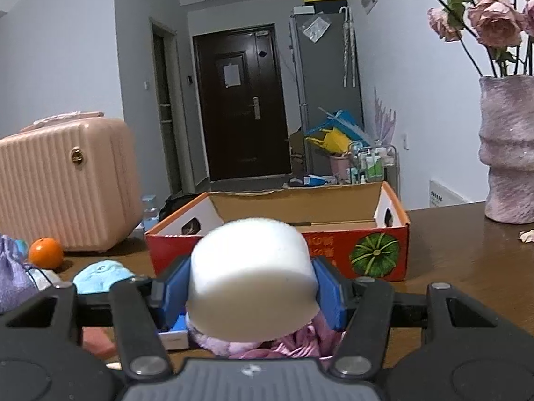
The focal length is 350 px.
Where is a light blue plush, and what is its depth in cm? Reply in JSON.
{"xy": [102, 276], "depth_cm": 40.4}
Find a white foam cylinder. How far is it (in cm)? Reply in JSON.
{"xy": [254, 278], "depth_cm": 11.9}
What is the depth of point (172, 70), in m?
4.067
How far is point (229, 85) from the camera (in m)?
4.776
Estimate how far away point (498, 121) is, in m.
0.440
